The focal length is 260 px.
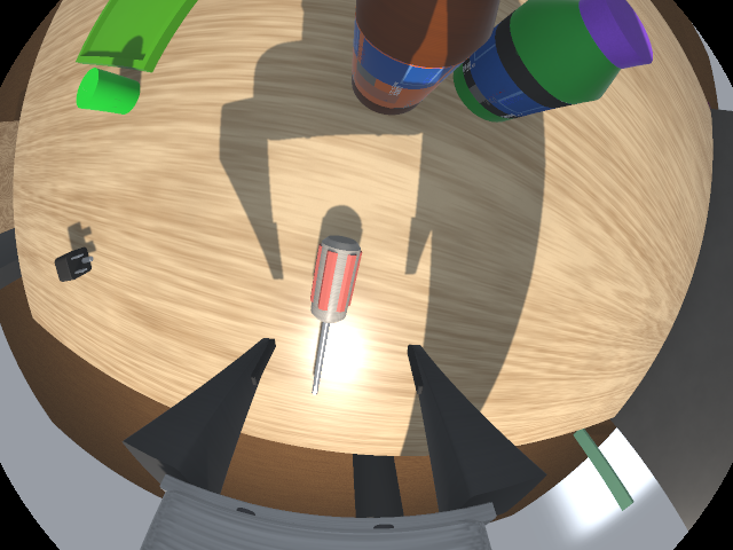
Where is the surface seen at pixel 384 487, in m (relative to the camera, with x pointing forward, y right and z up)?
(0.359, 0.033, -0.393)

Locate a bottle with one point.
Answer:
(414, 47)

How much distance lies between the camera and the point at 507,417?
0.238m

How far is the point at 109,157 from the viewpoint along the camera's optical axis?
110 millimetres

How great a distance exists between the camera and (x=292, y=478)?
4.259ft

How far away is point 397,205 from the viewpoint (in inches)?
5.75

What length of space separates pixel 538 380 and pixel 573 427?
253 mm

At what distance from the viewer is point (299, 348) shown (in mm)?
177

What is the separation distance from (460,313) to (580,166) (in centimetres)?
15.6

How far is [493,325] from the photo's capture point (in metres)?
0.183

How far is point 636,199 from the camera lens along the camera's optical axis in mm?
152

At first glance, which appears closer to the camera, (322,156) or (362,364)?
(322,156)

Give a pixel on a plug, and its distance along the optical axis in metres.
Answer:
(78, 265), 0.120 metres

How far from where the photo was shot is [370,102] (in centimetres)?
11.3

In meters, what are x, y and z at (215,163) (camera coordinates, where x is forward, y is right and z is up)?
(0.127, -0.092, 0.068)

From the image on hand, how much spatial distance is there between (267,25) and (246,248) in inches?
5.81

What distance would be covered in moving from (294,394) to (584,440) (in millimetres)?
2806

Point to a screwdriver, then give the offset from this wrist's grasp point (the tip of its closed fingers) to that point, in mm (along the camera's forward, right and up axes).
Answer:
[332, 288], offset (1, -4, 32)

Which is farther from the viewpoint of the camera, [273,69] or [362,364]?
[362,364]
